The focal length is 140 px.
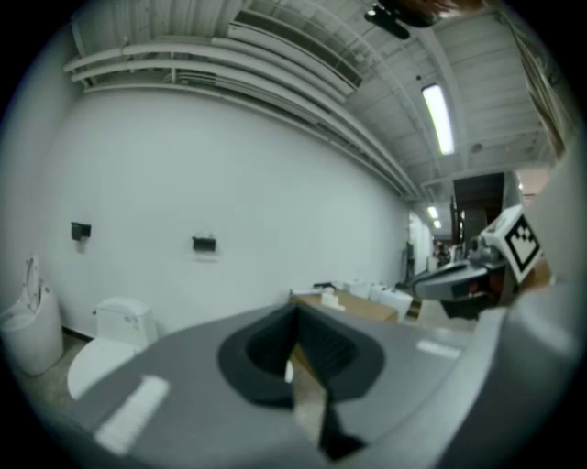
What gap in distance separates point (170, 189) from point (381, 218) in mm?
2970

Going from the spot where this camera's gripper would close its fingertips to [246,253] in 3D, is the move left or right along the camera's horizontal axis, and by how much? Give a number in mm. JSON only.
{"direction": "left", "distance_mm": 420}

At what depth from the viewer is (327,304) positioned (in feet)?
3.276

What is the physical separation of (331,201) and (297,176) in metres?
0.536

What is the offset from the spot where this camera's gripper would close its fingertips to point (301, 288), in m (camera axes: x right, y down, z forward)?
(0.056, 0.501, 1.282)

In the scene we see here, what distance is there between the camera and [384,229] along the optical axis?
2.395 meters

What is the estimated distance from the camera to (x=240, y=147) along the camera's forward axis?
1.100 metres

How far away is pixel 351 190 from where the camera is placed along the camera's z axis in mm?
1878

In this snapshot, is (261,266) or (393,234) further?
(393,234)

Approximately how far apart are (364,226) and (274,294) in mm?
1642

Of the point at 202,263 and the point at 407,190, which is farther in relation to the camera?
the point at 407,190

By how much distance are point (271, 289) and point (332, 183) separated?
142.9cm

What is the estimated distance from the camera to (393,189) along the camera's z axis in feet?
9.129

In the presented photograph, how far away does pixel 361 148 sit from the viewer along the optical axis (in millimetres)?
1765

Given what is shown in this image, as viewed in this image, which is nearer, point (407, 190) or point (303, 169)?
point (303, 169)

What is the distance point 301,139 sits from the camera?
144.7cm

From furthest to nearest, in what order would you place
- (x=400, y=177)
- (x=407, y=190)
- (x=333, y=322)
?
1. (x=407, y=190)
2. (x=400, y=177)
3. (x=333, y=322)

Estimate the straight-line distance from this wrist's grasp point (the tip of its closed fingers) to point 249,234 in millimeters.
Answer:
1107

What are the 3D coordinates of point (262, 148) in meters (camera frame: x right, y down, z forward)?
(-0.318, -0.854, 1.209)

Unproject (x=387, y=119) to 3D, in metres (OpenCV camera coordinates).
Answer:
(1.308, -1.648, 1.389)

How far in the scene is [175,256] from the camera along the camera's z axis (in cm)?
84.0

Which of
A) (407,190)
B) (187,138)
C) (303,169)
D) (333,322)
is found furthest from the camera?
(407,190)

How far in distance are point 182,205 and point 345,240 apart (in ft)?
5.852

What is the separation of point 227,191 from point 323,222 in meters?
1.049

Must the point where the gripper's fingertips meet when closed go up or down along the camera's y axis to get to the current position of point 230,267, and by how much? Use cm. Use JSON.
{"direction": "down", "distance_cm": 20.6}

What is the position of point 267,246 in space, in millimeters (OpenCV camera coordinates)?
(-250, 103, 1222)

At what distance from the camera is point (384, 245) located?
7.812 feet
